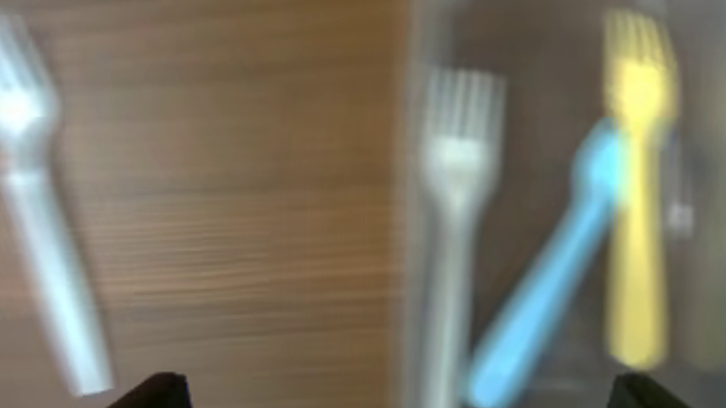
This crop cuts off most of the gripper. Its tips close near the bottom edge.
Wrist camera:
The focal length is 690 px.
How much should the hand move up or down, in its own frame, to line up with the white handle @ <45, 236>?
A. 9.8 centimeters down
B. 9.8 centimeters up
A
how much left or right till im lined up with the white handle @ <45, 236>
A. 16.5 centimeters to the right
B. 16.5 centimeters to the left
B
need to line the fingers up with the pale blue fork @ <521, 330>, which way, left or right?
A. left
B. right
B
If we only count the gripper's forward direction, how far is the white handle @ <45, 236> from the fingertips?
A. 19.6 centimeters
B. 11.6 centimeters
A
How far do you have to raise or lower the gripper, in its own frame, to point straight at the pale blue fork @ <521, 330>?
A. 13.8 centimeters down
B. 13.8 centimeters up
A
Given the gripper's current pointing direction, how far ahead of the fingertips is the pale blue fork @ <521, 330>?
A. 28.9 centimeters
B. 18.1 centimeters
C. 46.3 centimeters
B
